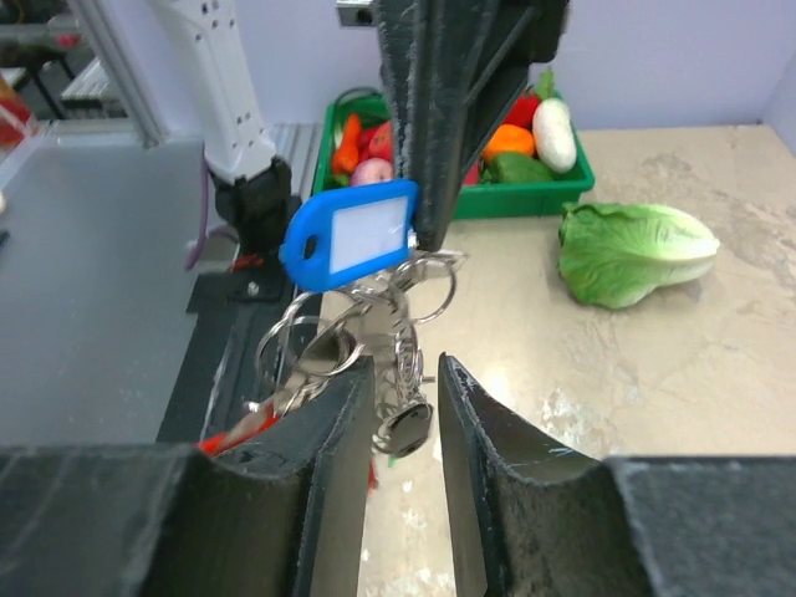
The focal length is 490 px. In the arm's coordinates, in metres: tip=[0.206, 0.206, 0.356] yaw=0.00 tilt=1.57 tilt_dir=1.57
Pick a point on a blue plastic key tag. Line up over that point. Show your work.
Blue plastic key tag: pixel (346, 235)
Spot straight below the gripper: (419, 586)
Error right in the picture ~ -0.010 m
Error up in the picture ~ -0.001 m
Picture right, in the arm's axes = (cos(yaw), sin(yaw)) = (cos(0.00), sin(0.00)) = (1.000, 0.000)
Picture up, in the arm's axes = (-sin(yaw), cos(yaw)) = (0.000, 1.000)
Move = error right * picture right + error up * picture up = -0.010 * (1.000, 0.000) + (-0.001) * (0.000, 1.000) = (-0.010, -0.001) m
Target = tip + move = (0.206, 0.206) + (-0.010, -0.001) = (0.196, 0.205) m
Distance to move = sqrt((-0.010)**2 + (-0.001)**2) = 0.010 m
Lined up to begin with (within 0.02 m)? 0.010 < 0.02, so yes
